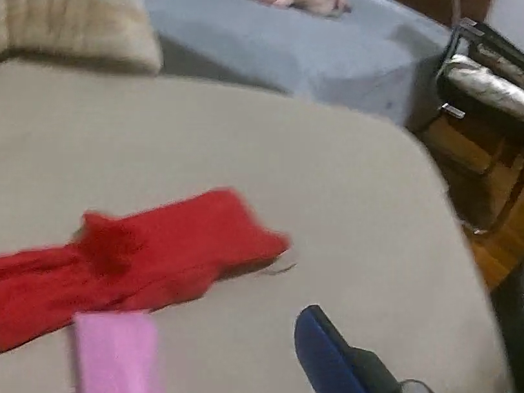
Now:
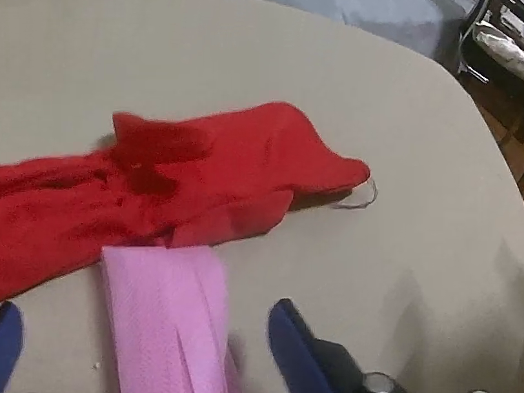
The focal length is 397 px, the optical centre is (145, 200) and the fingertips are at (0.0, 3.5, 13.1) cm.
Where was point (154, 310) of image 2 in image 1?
[107, 353]
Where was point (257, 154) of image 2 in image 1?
[191, 238]
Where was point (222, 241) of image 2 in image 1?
[160, 307]
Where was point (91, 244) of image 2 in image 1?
[67, 311]
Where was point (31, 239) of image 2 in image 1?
[25, 308]
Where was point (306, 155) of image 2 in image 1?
[233, 235]
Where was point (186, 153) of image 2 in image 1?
[136, 242]
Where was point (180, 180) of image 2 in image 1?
[130, 263]
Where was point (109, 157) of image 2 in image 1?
[79, 247]
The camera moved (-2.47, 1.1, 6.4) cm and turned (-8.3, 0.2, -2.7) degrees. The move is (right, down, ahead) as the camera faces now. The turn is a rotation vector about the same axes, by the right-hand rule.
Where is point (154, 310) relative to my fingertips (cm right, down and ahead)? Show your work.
Match in image 1: (107, 353)
Lens distortion: too large to triangulate
Depth ≈ 12.1 cm
Right of the camera = (x - centre x) × depth / focal length = (154 - 145) × 12.1 / 397 = 0.3 cm
Down from the camera = (y - centre y) × depth / focal length = (310 - 200) × 12.1 / 397 = 3.4 cm
From the fingertips = (right, down, depth) - fingertips = (0.3, 3.4, 12.1) - (0.0, 3.5, 13.1) = (0.3, -0.1, -1.0) cm
If I closed now, would that point be between the fingertips? yes
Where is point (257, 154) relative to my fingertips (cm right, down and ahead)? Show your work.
Match in image 1: (191, 238)
Lens distortion: small
Corrected for the turn = (191, 238) rotated by (8.3, -0.2, 2.7) degrees = (189, 182)
Parallax in x = 189 - 257 = -68 px
Pixels from centre = 189 - 145 = 44 px
Depth = (focal length × move right - pixels from centre × move ahead) / parallax = (397 × (-2.47) - 44 × 6.4) / (-68) = (-980.59 - 281.6) / (-68) = -1262.19 / (-68) = 18.6 cm
Right of the camera ≈ 5.4 cm
Down from the camera ≈ -2.2 cm
From the fingertips = (right, down, depth) - fingertips = (5.4, -2.2, 18.6) - (0.0, 3.5, 13.1) = (5.4, -5.7, 5.5) cm
If I closed now, would that point be between the fingertips? no
